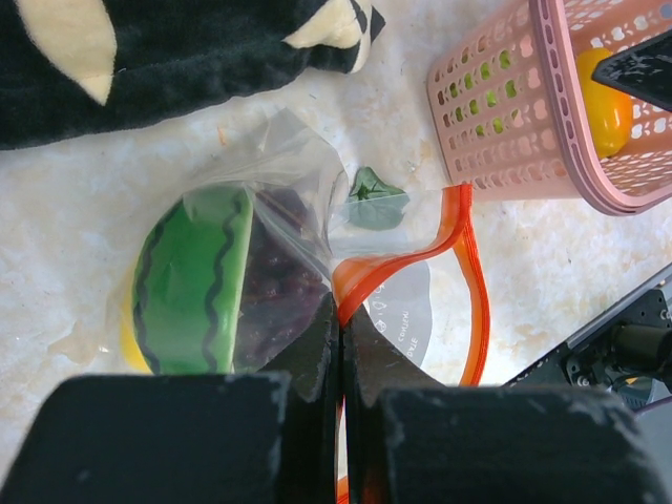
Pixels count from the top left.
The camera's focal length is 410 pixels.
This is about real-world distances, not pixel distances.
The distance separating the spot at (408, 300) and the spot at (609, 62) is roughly 25 centimetres.
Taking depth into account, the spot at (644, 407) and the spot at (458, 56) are 52 centimetres apart.
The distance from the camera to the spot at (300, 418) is 4 centimetres.
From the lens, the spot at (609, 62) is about 26 centimetres away.
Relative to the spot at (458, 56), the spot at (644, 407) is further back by 18 centimetres.
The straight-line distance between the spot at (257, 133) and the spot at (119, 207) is 13 centimetres.
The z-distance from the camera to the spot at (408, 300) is 41 centimetres.
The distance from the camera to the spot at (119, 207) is 32 centimetres.
